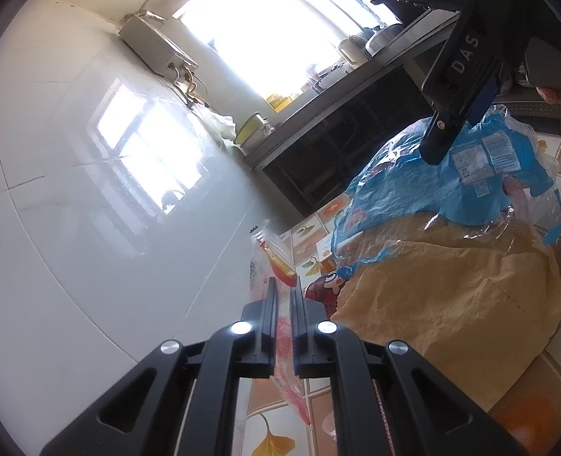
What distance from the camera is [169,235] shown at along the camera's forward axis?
1.363ft

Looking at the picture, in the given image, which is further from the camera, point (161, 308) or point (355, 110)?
point (355, 110)

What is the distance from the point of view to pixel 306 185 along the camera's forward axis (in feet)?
5.631

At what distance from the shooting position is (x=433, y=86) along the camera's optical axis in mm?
107

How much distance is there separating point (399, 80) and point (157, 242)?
1566 millimetres

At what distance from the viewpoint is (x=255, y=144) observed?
4.114 ft

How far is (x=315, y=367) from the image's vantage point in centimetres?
6.7

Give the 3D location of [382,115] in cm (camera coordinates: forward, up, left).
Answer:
(133.9, 77.9, -70.1)

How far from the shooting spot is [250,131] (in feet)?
3.969

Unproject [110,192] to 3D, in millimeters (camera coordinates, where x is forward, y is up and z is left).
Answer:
(329, 64, 309)

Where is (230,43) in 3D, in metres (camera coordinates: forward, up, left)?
(1.529, 1.655, 0.459)

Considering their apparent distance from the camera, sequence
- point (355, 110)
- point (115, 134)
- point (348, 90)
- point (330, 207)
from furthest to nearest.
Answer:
point (355, 110) → point (348, 90) → point (330, 207) → point (115, 134)

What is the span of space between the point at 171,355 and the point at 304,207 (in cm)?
146.6

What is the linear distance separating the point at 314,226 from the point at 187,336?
470 mm

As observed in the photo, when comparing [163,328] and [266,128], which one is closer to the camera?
[163,328]

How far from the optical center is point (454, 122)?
11.4 cm

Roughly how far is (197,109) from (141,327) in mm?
1084

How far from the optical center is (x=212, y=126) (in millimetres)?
1085

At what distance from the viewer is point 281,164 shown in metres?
1.663

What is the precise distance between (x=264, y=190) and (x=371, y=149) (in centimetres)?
85.0

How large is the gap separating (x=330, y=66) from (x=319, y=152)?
75.5 centimetres

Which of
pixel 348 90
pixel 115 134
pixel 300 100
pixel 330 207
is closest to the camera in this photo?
pixel 115 134
